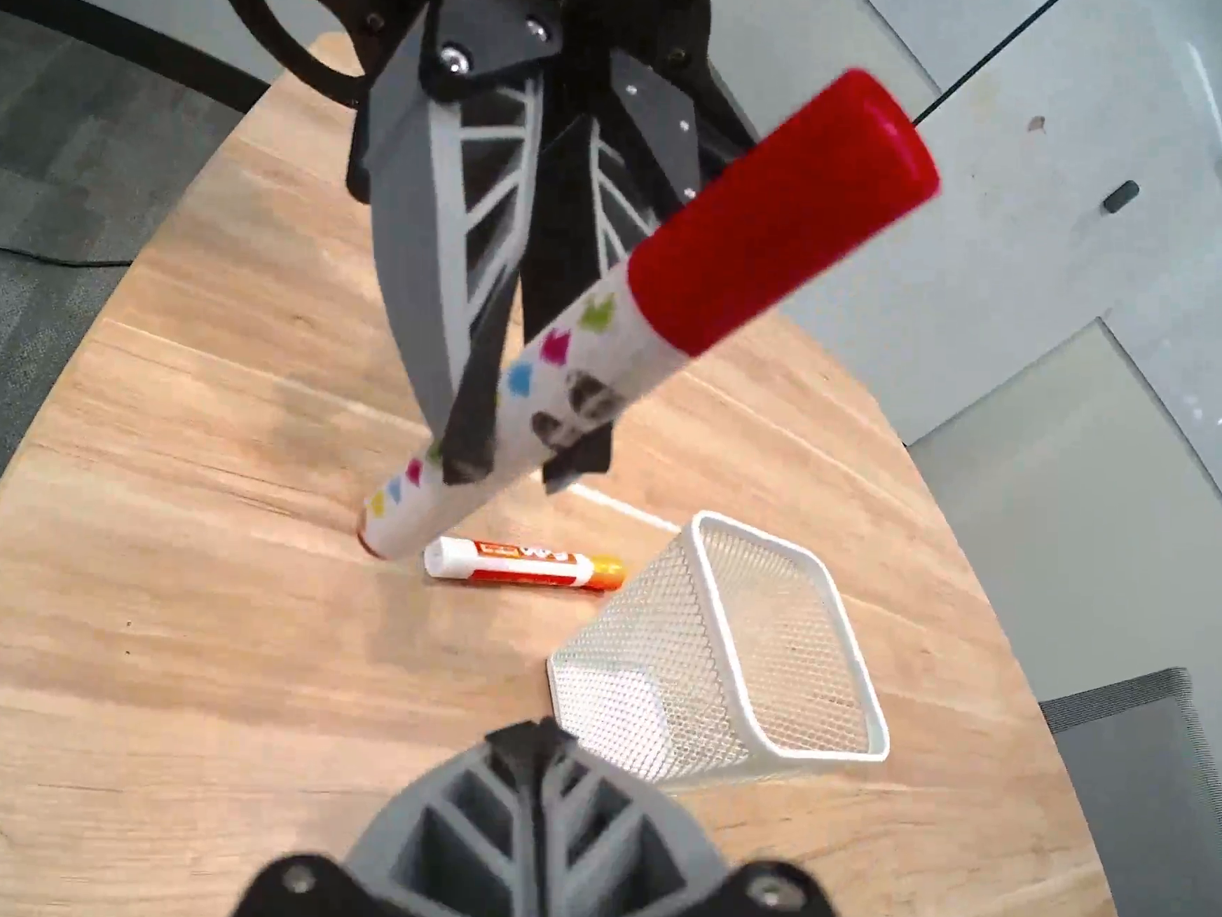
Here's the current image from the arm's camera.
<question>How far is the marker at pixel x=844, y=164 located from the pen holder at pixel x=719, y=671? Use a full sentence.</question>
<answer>As the crow flies, the marker at pixel x=844, y=164 to the pen holder at pixel x=719, y=671 is 7.1 inches.</answer>
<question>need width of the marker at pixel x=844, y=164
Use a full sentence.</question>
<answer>Width-wise, the marker at pixel x=844, y=164 comes in at 0.6 inches.</answer>
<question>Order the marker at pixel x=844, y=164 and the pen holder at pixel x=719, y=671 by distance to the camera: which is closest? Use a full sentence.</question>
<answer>Checking the marker at pixel x=844, y=164 against the pen holder at pixel x=719, y=671, the one with less depth is the marker.</answer>
